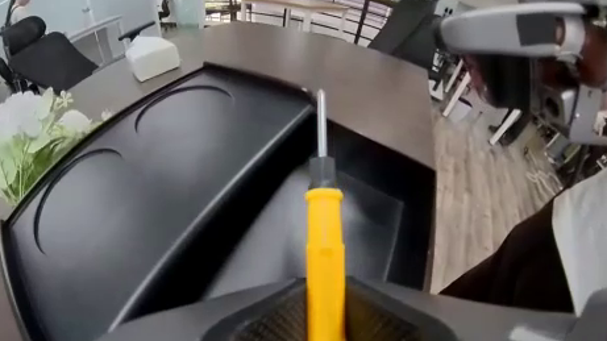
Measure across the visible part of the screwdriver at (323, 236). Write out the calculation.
Physical span ≈ 2.1 cm
Edge pixels: (306, 236), (343, 236)
Span in the image = 343 - 306 = 37 px
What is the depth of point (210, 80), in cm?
17.3
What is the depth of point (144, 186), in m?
0.094
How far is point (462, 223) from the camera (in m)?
1.092
